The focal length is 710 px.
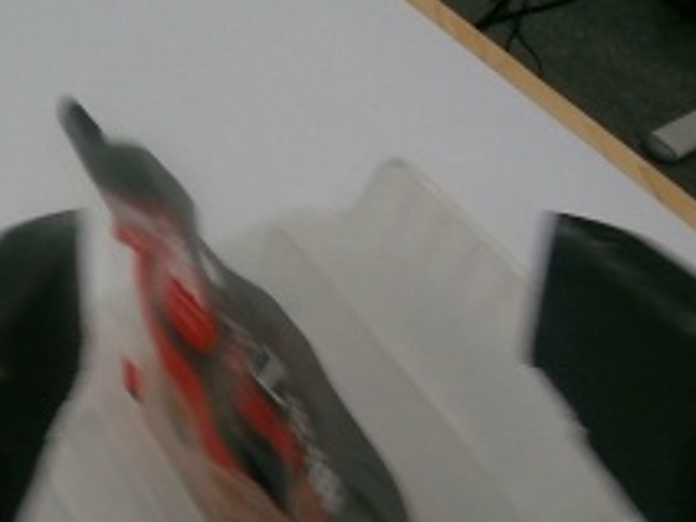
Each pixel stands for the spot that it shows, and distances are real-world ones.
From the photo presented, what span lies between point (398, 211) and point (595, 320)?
0.185 metres

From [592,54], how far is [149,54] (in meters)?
1.404

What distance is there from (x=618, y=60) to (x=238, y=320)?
5.346 feet

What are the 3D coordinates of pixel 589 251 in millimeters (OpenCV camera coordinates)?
(28, -1, 91)

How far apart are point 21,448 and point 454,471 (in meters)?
0.225

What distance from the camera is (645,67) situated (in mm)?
1611

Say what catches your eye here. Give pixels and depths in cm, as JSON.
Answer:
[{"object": "red-and-black sachet", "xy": [251, 392], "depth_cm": 15.3}]

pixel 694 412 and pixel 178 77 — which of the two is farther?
pixel 178 77

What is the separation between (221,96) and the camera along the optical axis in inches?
15.14

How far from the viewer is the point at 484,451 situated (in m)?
0.281

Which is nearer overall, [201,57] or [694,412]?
[694,412]

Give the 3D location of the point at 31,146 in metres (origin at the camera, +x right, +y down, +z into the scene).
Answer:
(-0.160, -0.058, 0.338)

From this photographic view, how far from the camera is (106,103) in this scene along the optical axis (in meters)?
0.366

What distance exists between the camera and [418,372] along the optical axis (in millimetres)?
293

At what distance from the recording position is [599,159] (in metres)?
0.410

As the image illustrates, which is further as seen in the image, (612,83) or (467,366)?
(612,83)

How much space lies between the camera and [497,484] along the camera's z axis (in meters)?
0.277

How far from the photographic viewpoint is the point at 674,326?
0.251 feet
